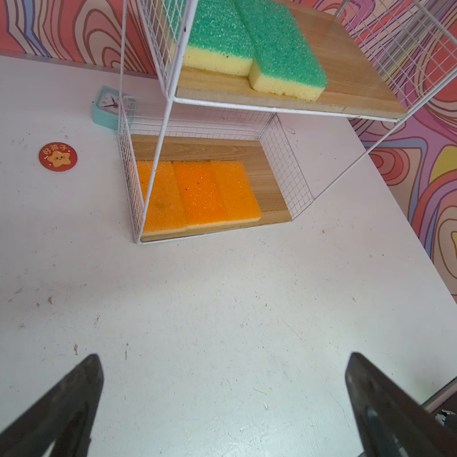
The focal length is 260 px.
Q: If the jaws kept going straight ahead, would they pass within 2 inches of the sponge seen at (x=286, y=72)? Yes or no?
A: no
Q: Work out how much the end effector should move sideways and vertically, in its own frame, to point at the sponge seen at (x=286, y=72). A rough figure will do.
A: right 5 centimetres / up 10 centimetres
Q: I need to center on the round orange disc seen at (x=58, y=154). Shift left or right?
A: left
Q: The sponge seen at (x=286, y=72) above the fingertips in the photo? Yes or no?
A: yes
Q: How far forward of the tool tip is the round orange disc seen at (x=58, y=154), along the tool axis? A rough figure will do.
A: 33 centimetres
